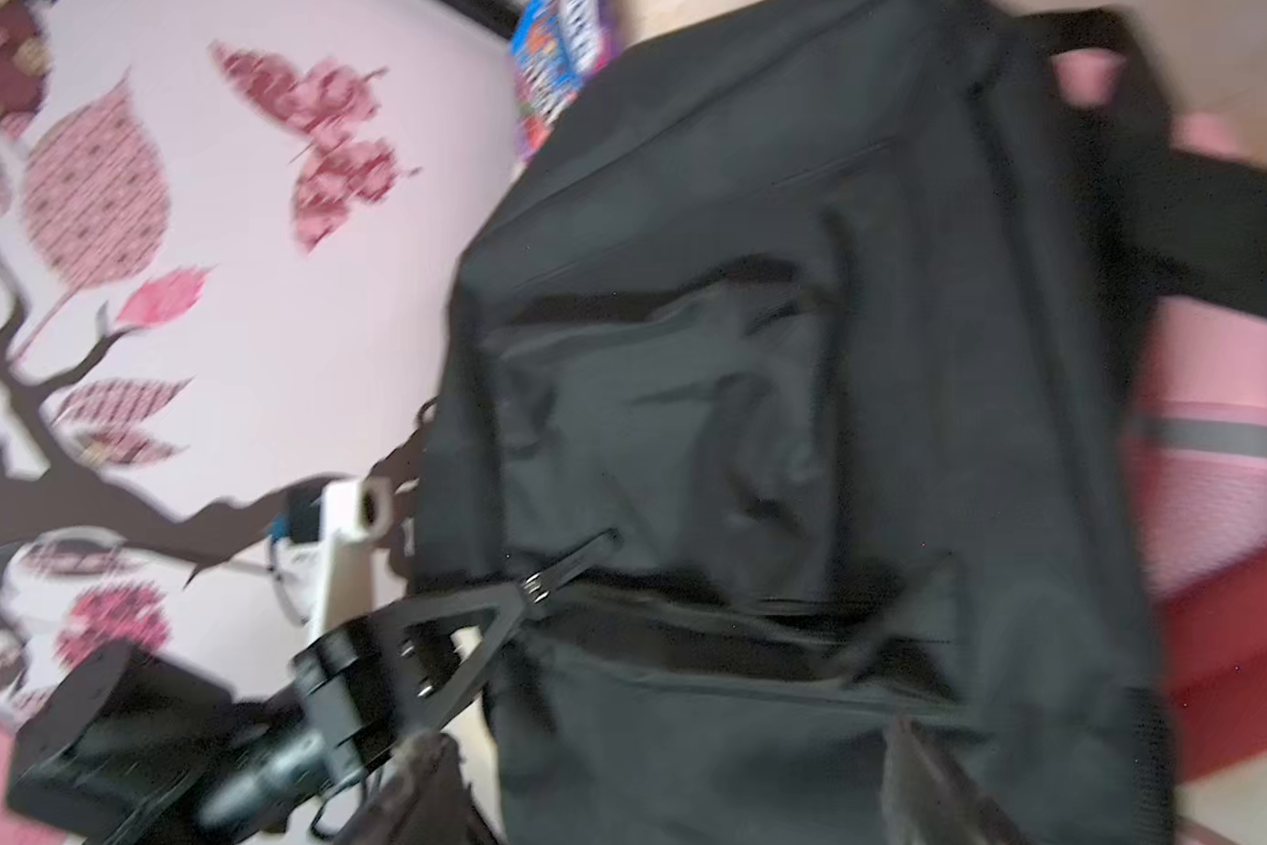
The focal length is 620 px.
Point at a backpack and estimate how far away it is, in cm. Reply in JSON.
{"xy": [822, 264], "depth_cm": 22.2}
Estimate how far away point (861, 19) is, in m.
0.212
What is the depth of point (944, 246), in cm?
19.6
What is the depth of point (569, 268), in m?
0.311
